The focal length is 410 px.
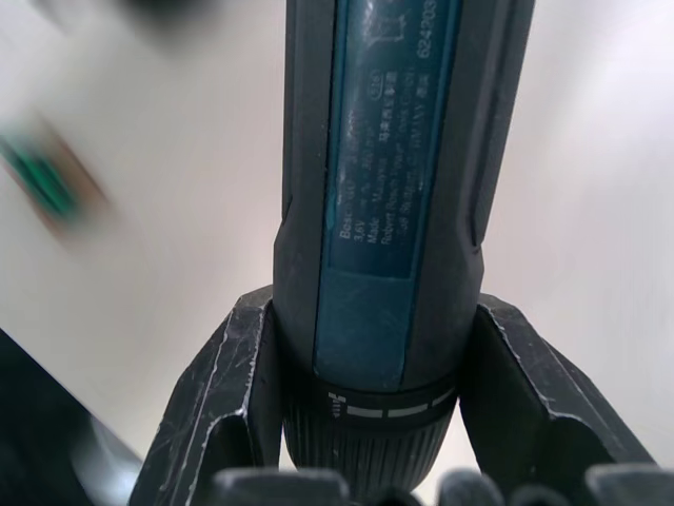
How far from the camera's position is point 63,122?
19.8 cm

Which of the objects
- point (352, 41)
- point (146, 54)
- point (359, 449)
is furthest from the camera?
point (146, 54)

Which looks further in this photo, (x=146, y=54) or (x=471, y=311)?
(x=146, y=54)

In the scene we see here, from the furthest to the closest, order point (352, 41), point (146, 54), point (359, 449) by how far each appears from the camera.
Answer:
point (146, 54)
point (359, 449)
point (352, 41)

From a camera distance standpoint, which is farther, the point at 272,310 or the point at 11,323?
the point at 11,323

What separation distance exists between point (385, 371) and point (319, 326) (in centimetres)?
1.3

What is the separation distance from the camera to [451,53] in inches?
2.14

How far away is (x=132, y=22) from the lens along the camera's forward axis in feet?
0.637

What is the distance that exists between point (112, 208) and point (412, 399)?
7.03 inches

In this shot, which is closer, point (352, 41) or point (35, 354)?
point (352, 41)

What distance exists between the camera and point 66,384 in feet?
0.652

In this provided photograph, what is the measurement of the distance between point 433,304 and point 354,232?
1.7cm

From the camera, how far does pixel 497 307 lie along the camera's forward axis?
0.076 meters

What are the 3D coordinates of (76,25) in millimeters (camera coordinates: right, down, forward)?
(-129, -112, 198)

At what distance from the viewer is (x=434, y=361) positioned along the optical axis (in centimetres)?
6.9

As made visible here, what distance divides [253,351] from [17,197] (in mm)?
204

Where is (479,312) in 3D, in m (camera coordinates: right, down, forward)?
(0.026, 0.011, 0.076)

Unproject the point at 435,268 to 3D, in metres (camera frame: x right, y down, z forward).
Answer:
(0.014, 0.002, 0.062)

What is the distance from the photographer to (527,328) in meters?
0.071

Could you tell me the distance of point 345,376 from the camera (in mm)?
69

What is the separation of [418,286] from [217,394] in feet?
0.109

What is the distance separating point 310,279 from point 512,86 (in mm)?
41

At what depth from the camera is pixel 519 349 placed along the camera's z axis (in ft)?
0.217
